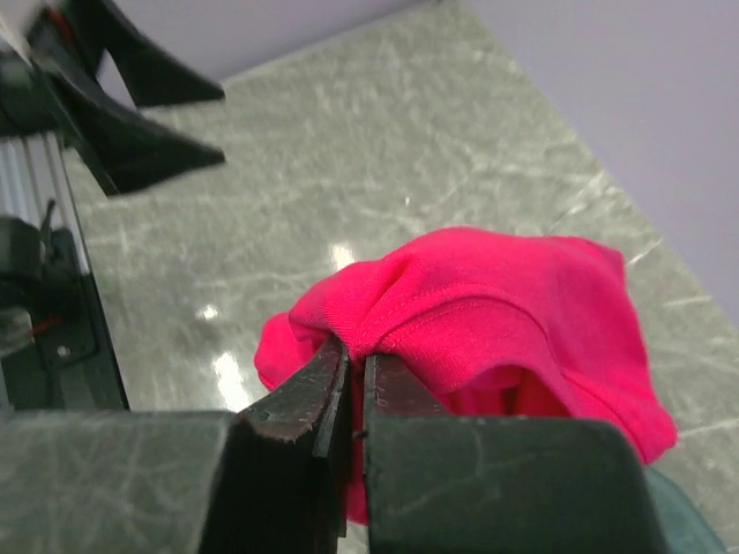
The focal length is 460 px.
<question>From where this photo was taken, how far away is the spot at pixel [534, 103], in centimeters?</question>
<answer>69.1 cm</answer>
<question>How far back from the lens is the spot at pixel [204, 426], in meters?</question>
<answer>0.033 m</answer>
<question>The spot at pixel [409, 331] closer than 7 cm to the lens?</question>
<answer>No</answer>
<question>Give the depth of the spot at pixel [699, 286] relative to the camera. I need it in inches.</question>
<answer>22.5 in</answer>
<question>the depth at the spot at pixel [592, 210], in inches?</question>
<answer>24.4 in</answer>
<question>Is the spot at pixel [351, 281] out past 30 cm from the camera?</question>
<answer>No</answer>
